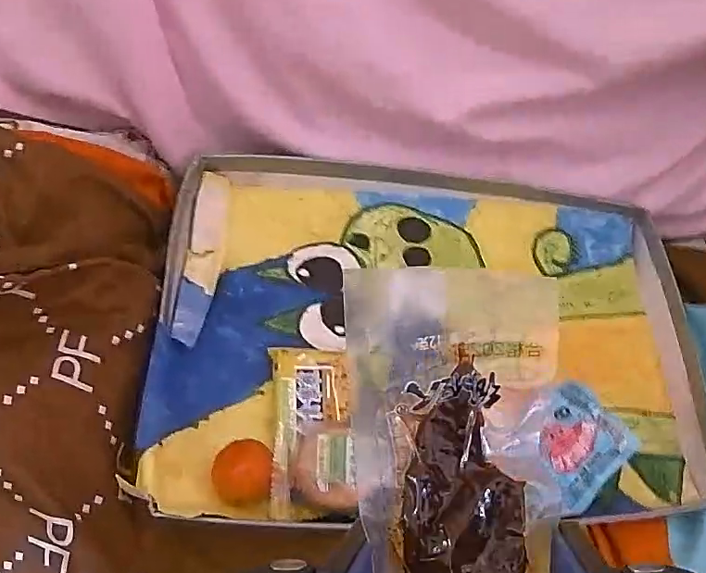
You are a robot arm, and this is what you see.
lens-to-spot at (260, 306) distance:
44.9 centimeters.
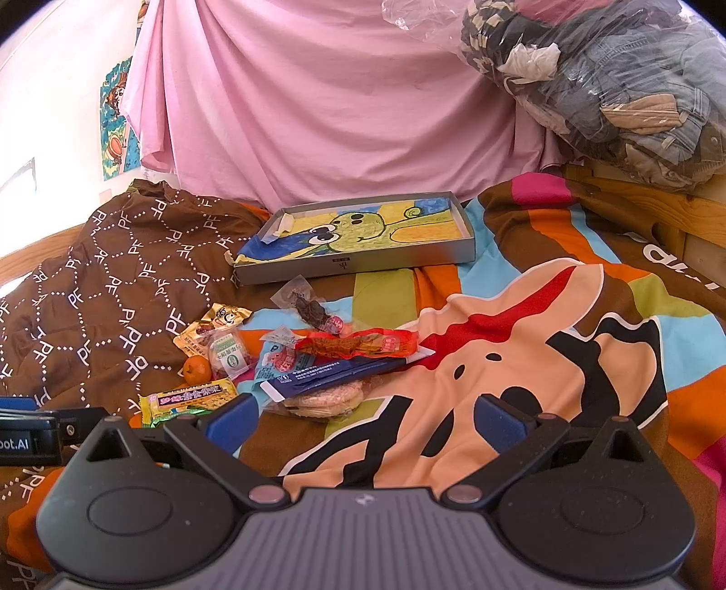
lens-to-spot at (600, 307) distance:
24.3 centimeters.
